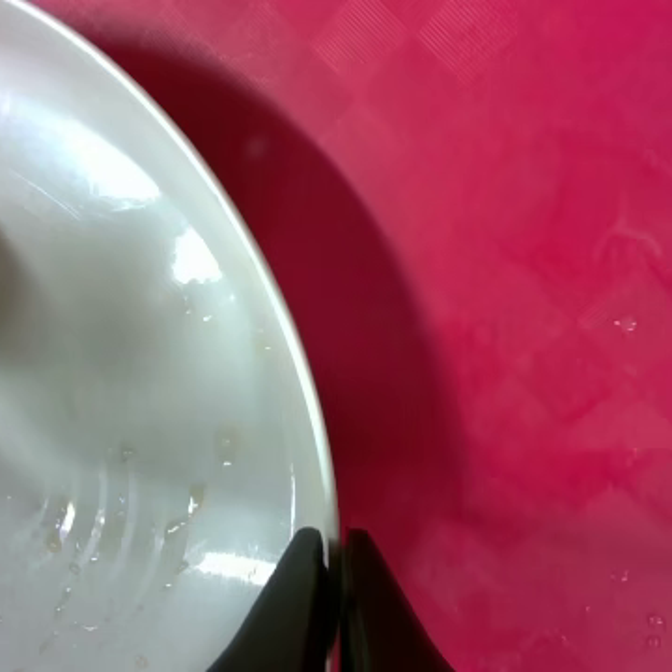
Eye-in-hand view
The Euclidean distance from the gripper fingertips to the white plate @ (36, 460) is 6.9 centimeters.
